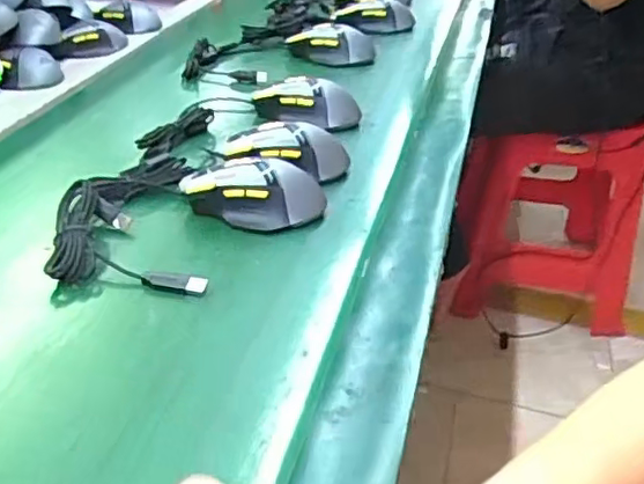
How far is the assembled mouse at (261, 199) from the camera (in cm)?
57.6
